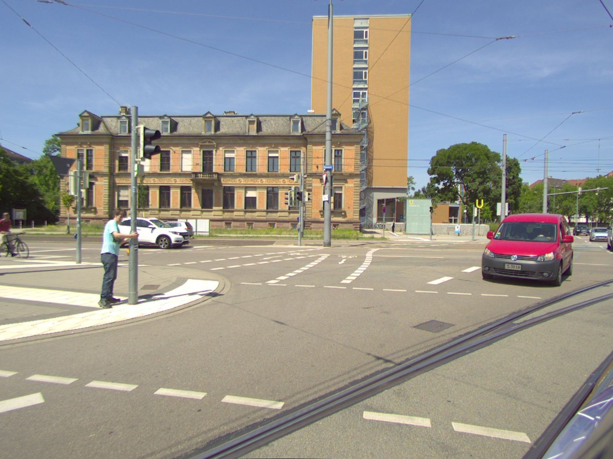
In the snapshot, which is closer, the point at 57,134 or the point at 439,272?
the point at 439,272

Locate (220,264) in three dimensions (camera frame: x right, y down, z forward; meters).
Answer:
(-3.12, 1.21, 13.63)

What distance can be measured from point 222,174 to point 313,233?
13.6 m

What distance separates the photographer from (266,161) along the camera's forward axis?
44.0m

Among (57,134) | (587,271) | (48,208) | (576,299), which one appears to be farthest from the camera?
(48,208)

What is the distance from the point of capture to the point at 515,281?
10173mm

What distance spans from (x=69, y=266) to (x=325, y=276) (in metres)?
8.04

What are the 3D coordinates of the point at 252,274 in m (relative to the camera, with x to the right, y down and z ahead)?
(-1.61, 1.27, 11.12)

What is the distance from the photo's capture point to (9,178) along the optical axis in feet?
146

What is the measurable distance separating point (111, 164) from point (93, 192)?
3820 millimetres

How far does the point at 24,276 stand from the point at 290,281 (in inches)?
266

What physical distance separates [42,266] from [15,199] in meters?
46.1

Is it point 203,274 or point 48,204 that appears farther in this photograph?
point 48,204

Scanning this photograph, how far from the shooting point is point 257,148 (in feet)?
144

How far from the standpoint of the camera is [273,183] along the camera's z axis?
44.0 meters

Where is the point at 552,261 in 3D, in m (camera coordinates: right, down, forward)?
(5.91, 0.75, 9.56)

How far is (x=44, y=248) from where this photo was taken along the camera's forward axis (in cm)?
1839

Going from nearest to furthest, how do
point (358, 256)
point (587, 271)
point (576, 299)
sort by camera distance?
point (576, 299) → point (587, 271) → point (358, 256)

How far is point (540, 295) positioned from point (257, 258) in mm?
9692

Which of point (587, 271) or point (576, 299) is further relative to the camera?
point (587, 271)

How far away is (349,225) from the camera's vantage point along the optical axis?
43052 mm

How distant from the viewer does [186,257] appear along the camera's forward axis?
15.5 meters

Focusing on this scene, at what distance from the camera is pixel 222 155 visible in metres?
44.1
